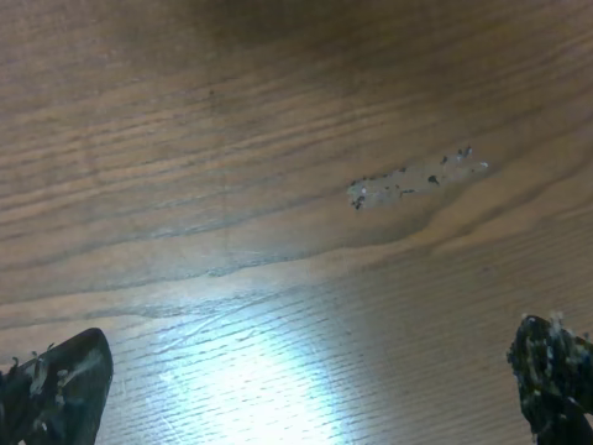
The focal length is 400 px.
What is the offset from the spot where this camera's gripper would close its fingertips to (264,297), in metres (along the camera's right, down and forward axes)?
(-0.019, 0.008, 0.136)

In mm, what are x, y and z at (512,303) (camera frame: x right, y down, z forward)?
(132, 49, 243)

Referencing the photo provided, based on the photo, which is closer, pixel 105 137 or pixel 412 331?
pixel 105 137

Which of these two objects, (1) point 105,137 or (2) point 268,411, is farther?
(2) point 268,411

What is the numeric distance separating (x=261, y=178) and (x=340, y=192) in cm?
4.4

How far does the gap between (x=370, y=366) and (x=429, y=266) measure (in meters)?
0.070

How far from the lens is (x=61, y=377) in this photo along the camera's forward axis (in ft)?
0.253

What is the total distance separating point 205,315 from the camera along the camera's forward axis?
23.0cm

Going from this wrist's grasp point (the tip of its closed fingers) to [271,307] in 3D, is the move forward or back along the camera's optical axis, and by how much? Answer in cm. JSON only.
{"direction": "forward", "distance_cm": 13.7}

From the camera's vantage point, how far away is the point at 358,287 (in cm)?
23.4

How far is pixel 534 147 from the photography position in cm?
22.9

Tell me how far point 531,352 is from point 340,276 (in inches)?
5.77

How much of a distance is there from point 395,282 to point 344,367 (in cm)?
6.0

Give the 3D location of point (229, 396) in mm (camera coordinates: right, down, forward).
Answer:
(-40, 103, 238)

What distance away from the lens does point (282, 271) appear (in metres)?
0.229

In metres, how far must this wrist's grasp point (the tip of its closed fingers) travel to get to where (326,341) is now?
0.148

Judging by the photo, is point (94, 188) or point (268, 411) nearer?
point (94, 188)

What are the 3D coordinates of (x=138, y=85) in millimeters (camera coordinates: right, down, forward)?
(-81, -71, 207)

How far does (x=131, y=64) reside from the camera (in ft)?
0.673

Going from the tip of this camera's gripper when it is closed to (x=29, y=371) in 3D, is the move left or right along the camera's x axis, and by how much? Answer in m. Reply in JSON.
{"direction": "left", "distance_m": 0.049}

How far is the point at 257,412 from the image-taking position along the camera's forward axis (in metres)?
0.241

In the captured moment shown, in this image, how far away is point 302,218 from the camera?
0.225m

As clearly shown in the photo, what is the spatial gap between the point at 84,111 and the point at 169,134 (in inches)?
1.74

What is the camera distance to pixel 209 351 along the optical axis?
233mm

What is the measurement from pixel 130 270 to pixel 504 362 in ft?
0.761
